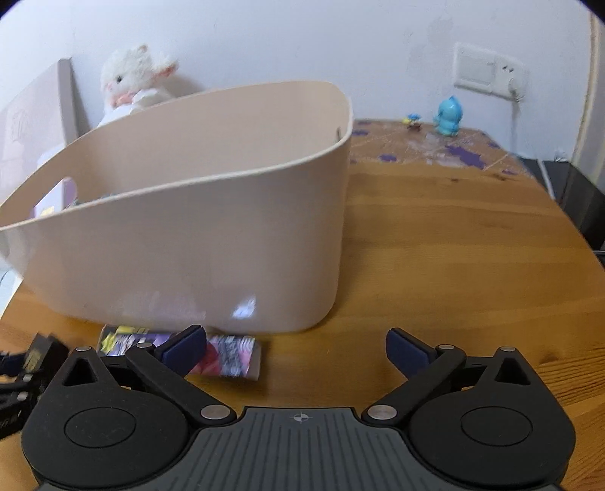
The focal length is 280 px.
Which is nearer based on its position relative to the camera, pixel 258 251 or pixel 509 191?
pixel 258 251

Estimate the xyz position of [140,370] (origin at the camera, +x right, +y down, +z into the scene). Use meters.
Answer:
(-0.049, 0.032, 0.071)

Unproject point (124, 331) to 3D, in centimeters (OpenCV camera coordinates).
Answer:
(-12.0, 4.5, 15.9)

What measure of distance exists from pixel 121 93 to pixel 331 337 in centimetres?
48.7

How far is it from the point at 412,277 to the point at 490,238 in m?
0.105

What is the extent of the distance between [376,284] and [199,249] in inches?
5.43

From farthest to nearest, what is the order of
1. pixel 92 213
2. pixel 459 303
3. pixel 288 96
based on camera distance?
pixel 288 96
pixel 459 303
pixel 92 213

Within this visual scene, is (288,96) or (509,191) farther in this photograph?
(509,191)

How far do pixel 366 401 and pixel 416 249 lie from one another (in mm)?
136

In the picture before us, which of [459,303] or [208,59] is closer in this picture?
[459,303]

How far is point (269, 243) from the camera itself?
10.6 centimetres

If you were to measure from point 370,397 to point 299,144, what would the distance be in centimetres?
22.9

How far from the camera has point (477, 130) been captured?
446mm

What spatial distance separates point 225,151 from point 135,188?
0.433 ft

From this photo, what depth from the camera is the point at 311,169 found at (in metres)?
0.089

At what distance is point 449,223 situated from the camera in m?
0.247

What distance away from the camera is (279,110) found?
240mm

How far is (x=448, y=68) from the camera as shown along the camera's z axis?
14.76 inches

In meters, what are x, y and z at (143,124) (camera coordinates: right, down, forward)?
(-0.173, -0.154, 0.244)

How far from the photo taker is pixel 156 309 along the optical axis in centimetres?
14.2

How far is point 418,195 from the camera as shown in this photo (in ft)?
0.925

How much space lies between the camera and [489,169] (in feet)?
1.070

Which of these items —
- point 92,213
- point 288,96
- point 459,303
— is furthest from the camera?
point 288,96
